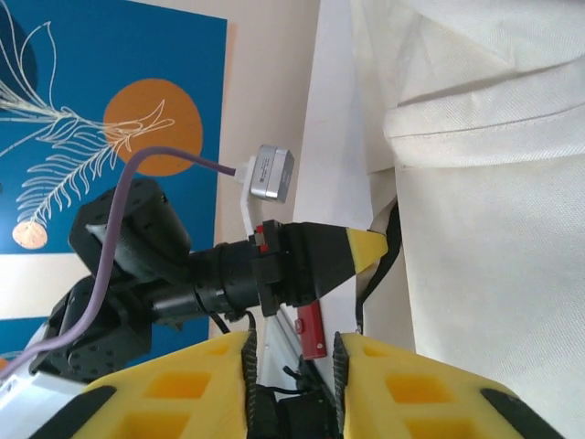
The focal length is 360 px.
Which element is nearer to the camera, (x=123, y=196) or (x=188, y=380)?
(x=188, y=380)

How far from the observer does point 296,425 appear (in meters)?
0.468

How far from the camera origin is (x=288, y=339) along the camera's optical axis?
2.177 feet

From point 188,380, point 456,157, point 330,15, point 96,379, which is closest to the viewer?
point 188,380

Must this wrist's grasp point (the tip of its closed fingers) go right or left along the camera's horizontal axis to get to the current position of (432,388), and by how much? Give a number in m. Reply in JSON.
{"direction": "right", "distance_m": 0.026}

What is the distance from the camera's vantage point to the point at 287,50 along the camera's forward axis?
2.070 ft

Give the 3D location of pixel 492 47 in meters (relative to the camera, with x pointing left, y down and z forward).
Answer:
(-0.101, -0.085, 0.176)

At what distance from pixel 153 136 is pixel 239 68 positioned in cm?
18.9

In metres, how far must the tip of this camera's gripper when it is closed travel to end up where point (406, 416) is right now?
0.041

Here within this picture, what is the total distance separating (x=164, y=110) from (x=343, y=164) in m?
0.330

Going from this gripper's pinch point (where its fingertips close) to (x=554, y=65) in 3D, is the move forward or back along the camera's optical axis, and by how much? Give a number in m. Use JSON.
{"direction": "forward", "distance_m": 0.056}

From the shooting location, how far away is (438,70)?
21.2cm

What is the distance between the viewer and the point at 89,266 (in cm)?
25.5

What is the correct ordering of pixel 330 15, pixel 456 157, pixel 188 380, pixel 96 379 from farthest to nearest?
pixel 330 15 > pixel 96 379 > pixel 456 157 > pixel 188 380

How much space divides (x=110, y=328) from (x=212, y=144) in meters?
0.432

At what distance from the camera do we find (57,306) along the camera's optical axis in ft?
1.038

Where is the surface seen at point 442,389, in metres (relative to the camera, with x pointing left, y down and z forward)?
(-0.028, 0.031, 0.065)

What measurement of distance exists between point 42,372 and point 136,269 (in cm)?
12.6

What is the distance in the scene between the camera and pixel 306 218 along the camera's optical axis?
58.9 centimetres

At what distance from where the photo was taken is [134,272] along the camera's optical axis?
0.259 metres

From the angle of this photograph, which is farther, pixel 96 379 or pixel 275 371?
pixel 275 371

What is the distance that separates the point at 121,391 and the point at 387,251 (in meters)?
0.256

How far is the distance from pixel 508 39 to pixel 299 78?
1.709ft

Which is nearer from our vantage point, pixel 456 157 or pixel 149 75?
pixel 456 157

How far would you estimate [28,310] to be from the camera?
62.1cm

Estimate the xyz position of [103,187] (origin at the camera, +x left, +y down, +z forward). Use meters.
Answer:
(0.316, -0.053, 0.606)

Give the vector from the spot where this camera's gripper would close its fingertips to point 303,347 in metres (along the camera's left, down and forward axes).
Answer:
(-0.020, 0.165, 0.455)
